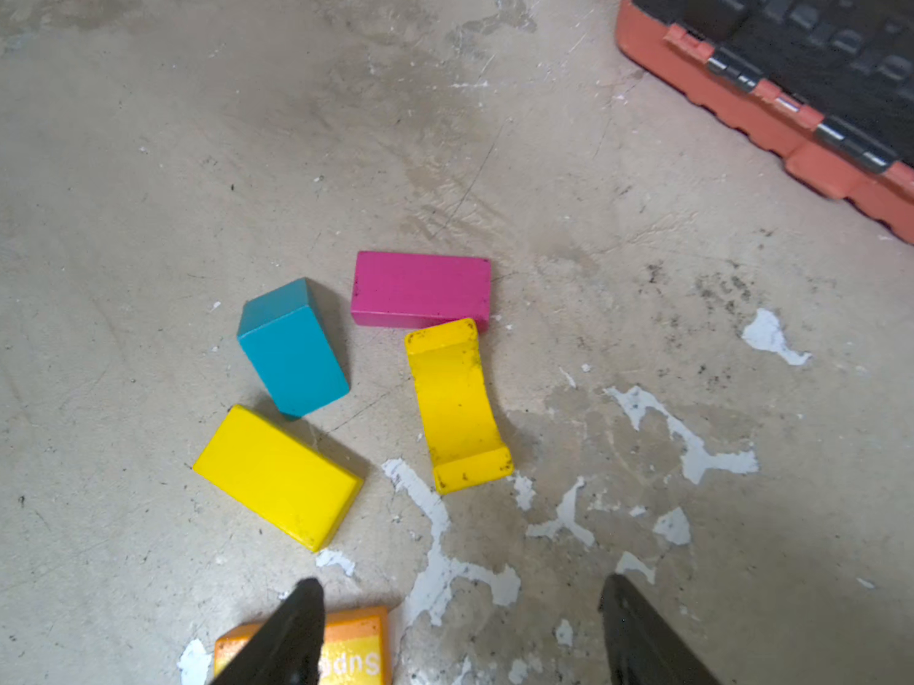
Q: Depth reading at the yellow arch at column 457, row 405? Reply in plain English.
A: It's 17.1cm away.
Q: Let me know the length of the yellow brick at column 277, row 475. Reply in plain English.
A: About 5.9cm.
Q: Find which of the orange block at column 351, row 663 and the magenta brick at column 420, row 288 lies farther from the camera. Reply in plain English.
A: That's the magenta brick.
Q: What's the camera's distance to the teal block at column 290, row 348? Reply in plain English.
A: Roughly 16.7cm.
